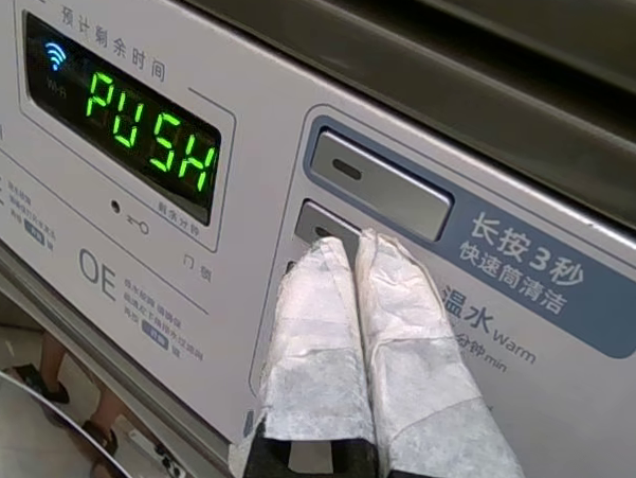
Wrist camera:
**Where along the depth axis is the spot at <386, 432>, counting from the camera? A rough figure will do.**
Roughly 87mm from the viewpoint.

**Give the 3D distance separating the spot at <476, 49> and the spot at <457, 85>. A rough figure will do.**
It comes to 6mm.

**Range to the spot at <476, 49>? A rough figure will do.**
About 117mm.

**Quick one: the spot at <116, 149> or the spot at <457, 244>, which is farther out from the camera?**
The more distant is the spot at <116, 149>.

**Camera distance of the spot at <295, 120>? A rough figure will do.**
It's roughly 131mm from the lens.

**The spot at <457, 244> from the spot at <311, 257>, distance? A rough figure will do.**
26mm

